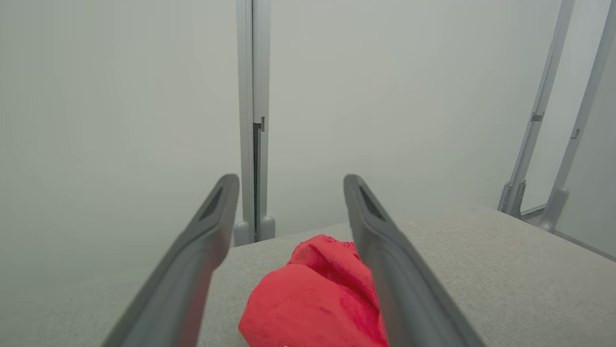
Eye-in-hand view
Does the garment at <317, 312> sit beyond the 10 inches mark from the camera? Answer: Nope.
Does the point at <339, 259> sit beyond the 20 inches mark from the camera? Answer: Nope.
Does the point at <256, 273> sit beyond the 6.7 inches mark from the camera? Answer: Yep.
Does the point at <280, 317> sit beyond the 5.2 inches mark from the camera? Answer: Yep.
Does the point at <51, 252> sit beyond the 10 inches mark from the camera? Answer: Yep.
Does the point at <202, 63> sit beyond the 10 inches mark from the camera? Answer: Yep.
Quick check: how far is the point at <222, 59> from the garment at <317, 312>? Report lengths in inches. Answer: 19.8 inches.
Along the viewing direction, how far away is the point at <222, 59>? Report lengths in inches. Answer: 21.2 inches.
